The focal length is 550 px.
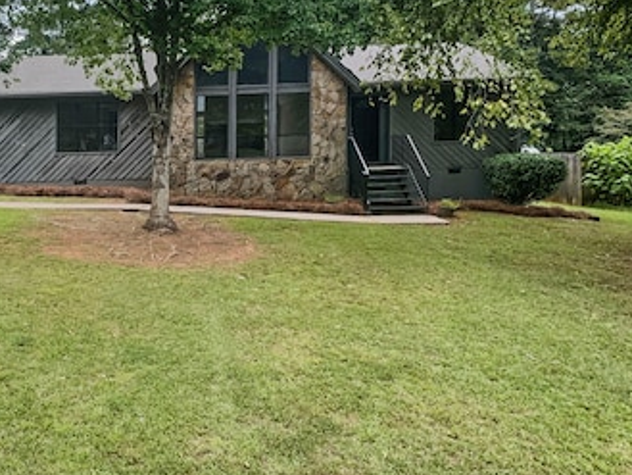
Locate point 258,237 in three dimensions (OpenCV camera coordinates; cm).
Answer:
(-94, -2, 853)

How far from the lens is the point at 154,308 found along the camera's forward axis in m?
5.04

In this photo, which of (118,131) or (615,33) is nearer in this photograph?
(615,33)

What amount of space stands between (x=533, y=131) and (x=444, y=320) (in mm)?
5007

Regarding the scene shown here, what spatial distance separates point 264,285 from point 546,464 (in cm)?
341

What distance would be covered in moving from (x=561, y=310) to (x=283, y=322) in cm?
278

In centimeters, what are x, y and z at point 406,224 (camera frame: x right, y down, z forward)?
(153, -30, 1050)

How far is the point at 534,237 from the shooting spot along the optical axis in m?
9.89

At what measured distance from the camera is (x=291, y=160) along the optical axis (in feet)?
43.4

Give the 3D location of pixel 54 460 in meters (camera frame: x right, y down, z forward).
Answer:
(-1.32, 1.12, 2.68)

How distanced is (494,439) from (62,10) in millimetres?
7504

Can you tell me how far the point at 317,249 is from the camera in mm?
7989

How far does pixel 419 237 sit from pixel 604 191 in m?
8.92

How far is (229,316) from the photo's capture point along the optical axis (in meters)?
5.04

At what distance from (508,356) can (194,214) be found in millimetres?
7033

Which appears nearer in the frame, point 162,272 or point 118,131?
point 162,272

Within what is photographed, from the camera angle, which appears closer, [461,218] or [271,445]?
[271,445]

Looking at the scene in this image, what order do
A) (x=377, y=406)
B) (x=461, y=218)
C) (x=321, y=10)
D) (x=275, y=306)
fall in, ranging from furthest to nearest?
(x=461, y=218), (x=321, y=10), (x=275, y=306), (x=377, y=406)

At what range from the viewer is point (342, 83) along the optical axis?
13.0 meters

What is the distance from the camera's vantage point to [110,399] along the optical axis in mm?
3341

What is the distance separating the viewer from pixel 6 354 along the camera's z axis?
3756 millimetres

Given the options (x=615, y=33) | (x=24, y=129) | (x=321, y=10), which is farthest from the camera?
(x=24, y=129)

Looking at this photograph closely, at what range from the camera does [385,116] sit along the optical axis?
1415 cm
